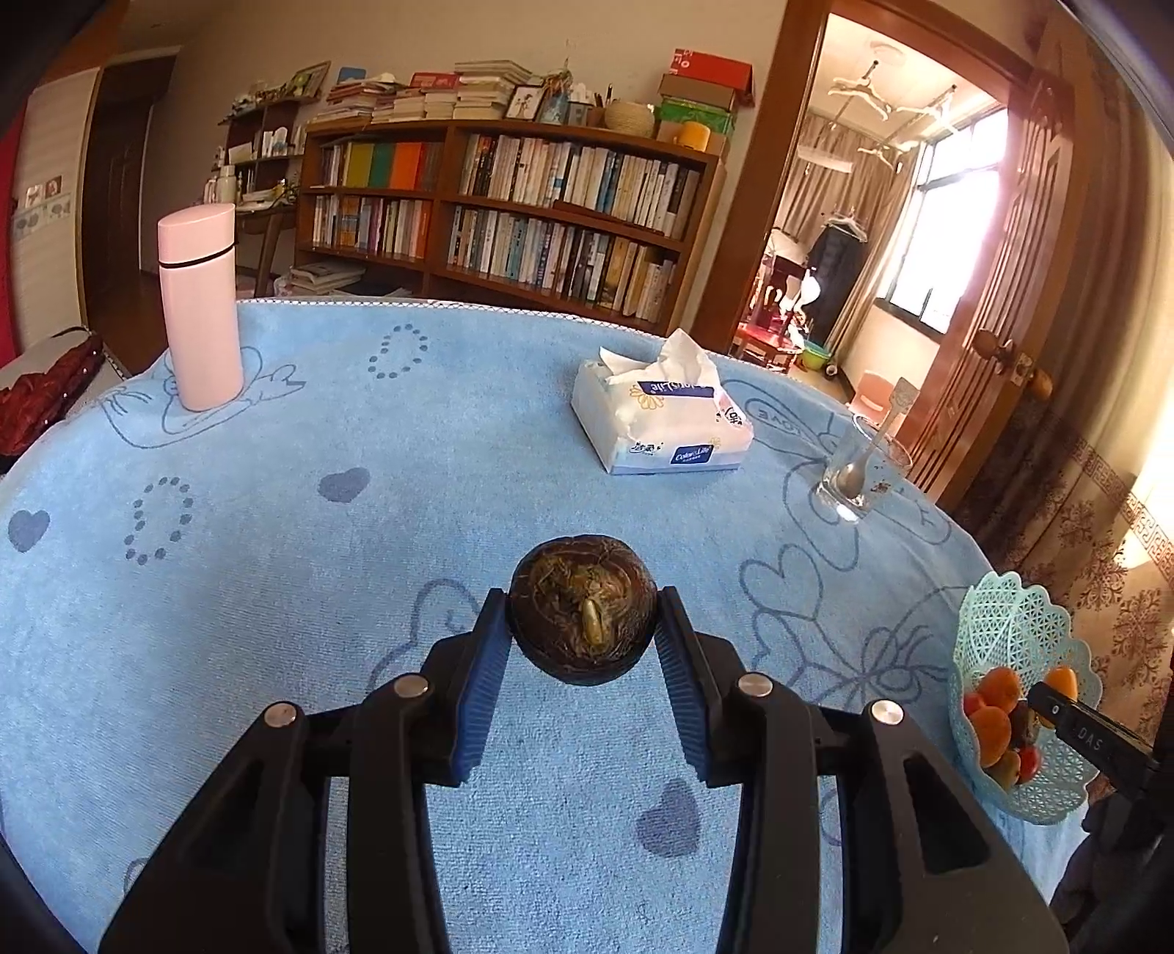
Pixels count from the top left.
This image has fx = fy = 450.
Keeping the pale pink cylindrical flask visible while masking the dark brown round fruit @ (580, 594), from which side of the image should a card slide in: right or left? -> Right
Assuming the lens faces south, is the tissue pack east or west of the pale pink cylindrical flask? -> West
Applying a synthetic depth-of-field filter focused right near the lens, which would lose less detail, the dark brown round fruit @ (580, 594) or the tissue pack? -> The dark brown round fruit
If an ultrasonic sensor beside the lens pinged both, which echo would return first: the pale pink cylindrical flask or the dark brown round fruit @ (580, 594)? -> The dark brown round fruit
